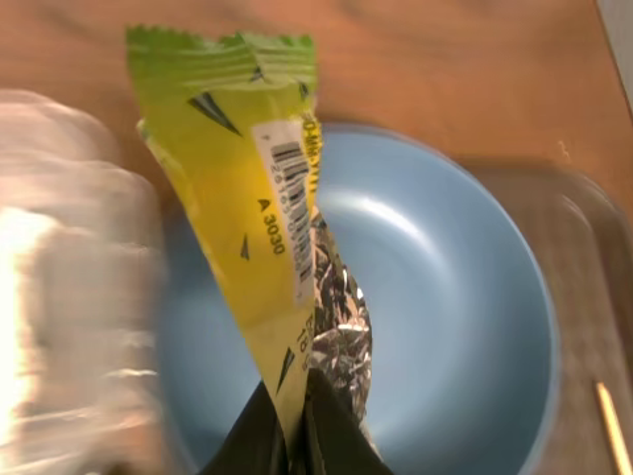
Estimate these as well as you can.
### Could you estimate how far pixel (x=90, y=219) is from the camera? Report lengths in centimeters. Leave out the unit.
23.2

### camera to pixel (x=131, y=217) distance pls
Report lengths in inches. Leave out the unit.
9.4

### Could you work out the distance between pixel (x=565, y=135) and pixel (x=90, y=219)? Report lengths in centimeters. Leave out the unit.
32.7

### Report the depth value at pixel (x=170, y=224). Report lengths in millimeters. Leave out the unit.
242

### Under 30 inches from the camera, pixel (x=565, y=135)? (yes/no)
Yes.

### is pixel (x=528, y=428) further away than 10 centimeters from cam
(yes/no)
Yes.

